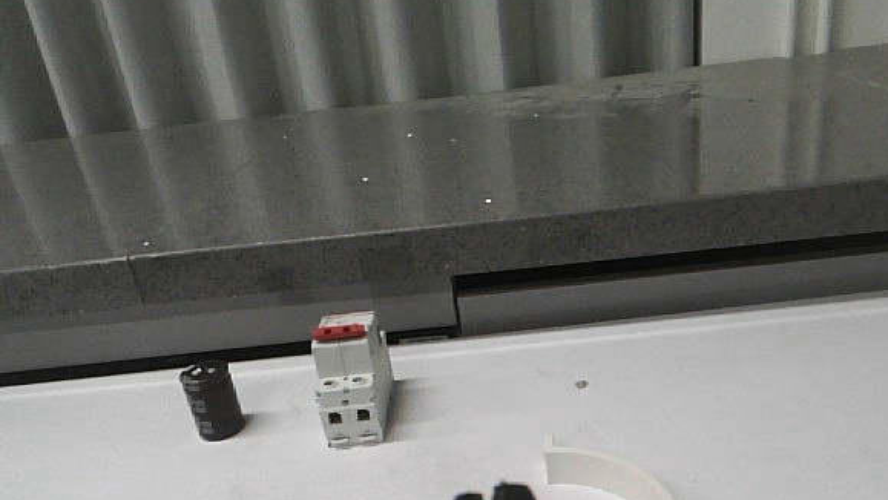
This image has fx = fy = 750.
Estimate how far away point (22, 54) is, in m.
1.054
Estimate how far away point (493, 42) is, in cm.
101.6
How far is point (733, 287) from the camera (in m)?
0.587
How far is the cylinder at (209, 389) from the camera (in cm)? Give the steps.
Real span ≈ 5.2 cm
Endpoints: (200, 362), (225, 438)
Span in the image = sqrt((225 - 200)^2 + (438 - 362)^2) = 80 px
Distance from the camera = focal length * real span / span in the image = 750 * 5.2 / 80 = 48.8 cm
